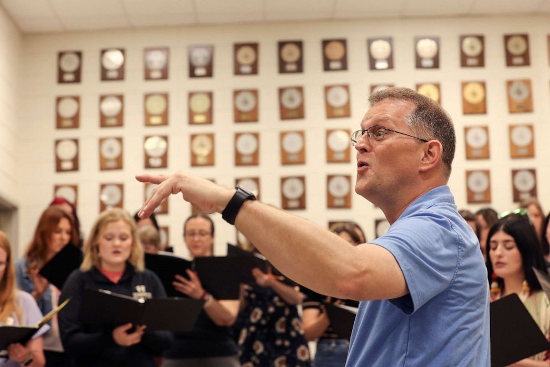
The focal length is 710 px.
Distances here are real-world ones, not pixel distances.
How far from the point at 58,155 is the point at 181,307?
4.02m

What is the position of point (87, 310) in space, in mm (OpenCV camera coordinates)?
(-990, 667, 3766)

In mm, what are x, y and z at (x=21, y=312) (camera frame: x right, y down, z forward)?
(-1455, 743, 4105)

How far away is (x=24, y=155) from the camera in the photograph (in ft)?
24.1

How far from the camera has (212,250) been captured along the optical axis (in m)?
5.28

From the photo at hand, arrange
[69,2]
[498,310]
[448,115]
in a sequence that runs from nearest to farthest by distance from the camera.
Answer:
[448,115], [498,310], [69,2]

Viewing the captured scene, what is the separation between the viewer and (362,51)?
24.2 feet

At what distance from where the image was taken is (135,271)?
14.0 ft

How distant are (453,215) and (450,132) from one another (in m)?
0.32

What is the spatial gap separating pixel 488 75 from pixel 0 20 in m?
4.88

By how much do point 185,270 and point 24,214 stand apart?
329 centimetres

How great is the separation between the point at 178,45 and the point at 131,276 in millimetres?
3803

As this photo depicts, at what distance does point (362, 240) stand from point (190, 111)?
3.11 m

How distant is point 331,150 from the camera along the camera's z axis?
720 centimetres

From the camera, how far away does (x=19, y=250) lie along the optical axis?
23.4 ft

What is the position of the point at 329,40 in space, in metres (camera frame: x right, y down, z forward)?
(0.56, -1.47, 7.38)

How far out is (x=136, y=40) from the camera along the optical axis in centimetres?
751

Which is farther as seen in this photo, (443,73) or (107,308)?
(443,73)

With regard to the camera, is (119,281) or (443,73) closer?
(119,281)

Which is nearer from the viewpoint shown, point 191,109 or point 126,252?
point 126,252

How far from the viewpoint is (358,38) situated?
7383 millimetres

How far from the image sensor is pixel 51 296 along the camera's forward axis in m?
4.64

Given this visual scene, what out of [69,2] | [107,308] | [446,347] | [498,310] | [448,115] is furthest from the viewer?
[69,2]
